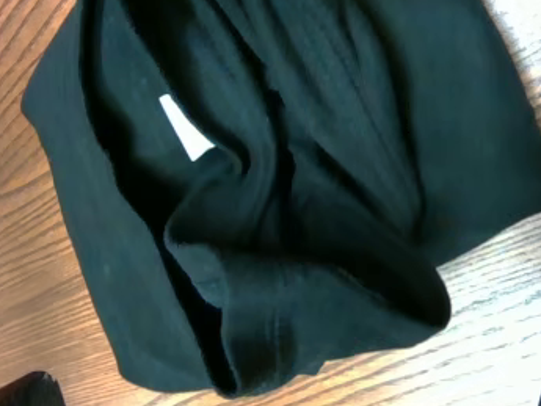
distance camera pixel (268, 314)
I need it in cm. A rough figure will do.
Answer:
Looks like 16 cm.
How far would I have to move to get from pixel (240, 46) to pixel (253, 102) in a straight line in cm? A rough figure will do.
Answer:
I get 2 cm.
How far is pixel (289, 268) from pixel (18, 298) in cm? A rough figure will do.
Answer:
approx 29 cm
